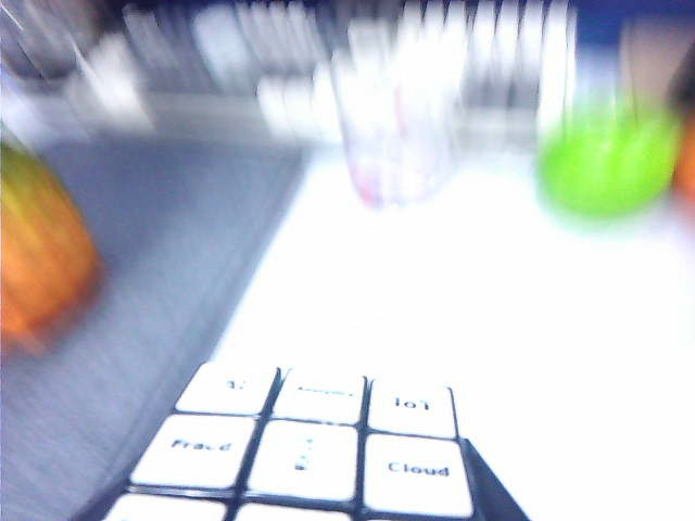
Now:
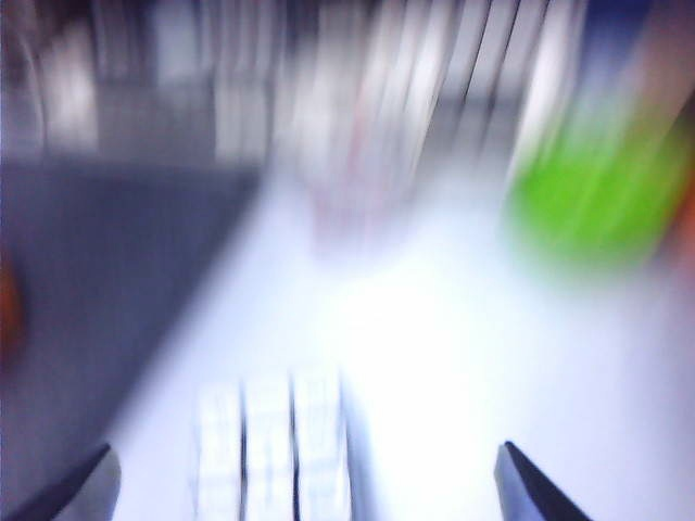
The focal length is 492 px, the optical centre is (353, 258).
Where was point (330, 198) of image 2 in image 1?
[385, 160]
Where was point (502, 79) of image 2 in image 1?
[517, 75]
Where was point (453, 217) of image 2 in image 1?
[482, 185]
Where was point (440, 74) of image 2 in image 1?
[463, 71]
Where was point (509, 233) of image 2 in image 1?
[533, 196]
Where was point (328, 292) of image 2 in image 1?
[381, 244]
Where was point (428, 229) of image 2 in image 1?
[462, 195]
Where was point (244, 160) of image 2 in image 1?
[291, 142]
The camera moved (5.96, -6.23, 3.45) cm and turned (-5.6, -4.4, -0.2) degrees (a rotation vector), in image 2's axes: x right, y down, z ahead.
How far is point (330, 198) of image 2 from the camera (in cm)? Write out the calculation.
Match in image 1: (385, 160)
Lens distortion: small
With the camera's turn undone = (385, 160) rotated by (5.6, 4.4, 0.2) degrees = (425, 108)
Disparity in x = 425 - 330 = 95 px
Pixels from centre = 425 - 353 = 72 px
Depth = (focal length * move right - pixels from centre * move ahead) / disparity = (492 * 5.96 - 72 * 3.45) / 95 = (2932.32 - 248.4) / 95 = 2683.92 / 95 = 28.3 cm
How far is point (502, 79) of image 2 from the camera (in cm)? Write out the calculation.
Match in image 1: (517, 75)
Lens distortion: small
With the camera's turn undone = (517, 75) rotated by (5.6, 4.4, 0.2) degrees = (569, 12)
Disparity in x = 569 - 502 = 67 px
Pixels from centre = 569 - 353 = 216 px
Depth = (focal length * move right - pixels from centre * move ahead) / disparity = (492 * 5.96 - 216 * 3.45) / 67 = (2932.32 - 745.2) / 67 = 2187.12 / 67 = 32.6 cm
